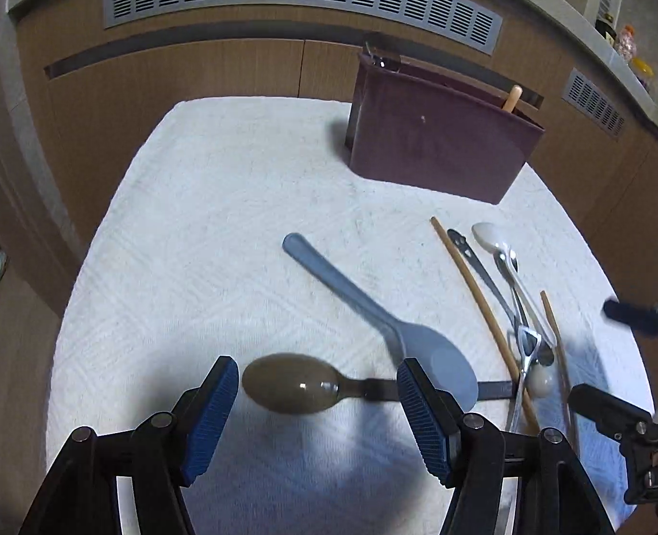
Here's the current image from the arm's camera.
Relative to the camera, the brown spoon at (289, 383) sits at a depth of 13.8cm.
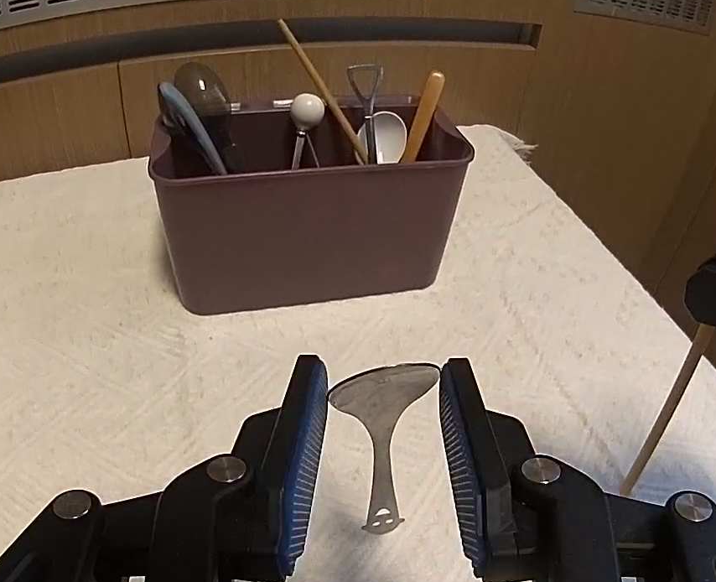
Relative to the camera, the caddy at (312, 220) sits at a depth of 29.3cm.
